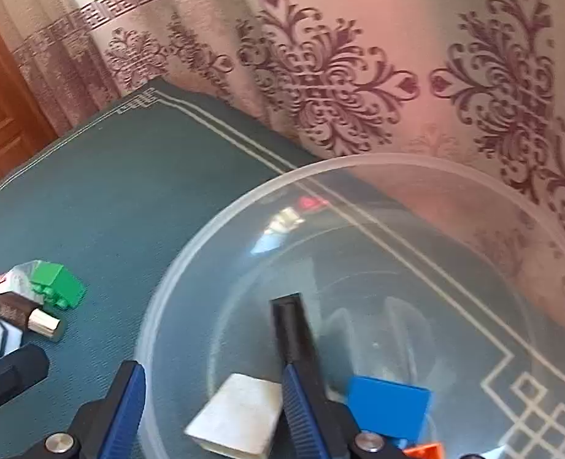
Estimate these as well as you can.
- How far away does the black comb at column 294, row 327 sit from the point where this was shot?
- Maybe 16.4 cm.
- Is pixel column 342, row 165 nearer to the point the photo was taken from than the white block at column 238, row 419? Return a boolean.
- false
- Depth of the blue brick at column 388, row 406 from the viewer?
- It's roughly 12.1 cm from the lens.
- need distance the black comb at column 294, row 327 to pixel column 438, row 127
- They're about 16.4 cm apart.
